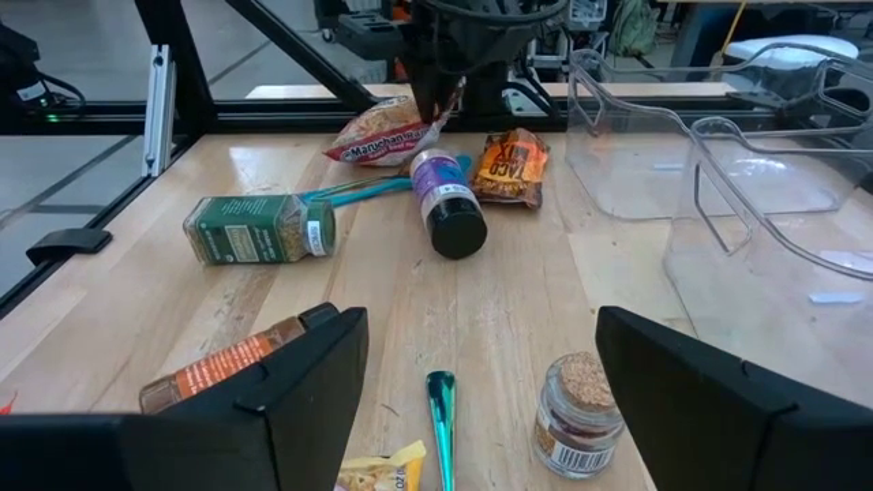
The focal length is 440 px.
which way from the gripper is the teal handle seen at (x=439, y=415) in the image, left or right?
Left
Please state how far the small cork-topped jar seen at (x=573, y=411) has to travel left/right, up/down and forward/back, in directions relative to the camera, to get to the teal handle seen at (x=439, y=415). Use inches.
2.3 inches to the left / 0.8 inches down / 1.8 inches forward
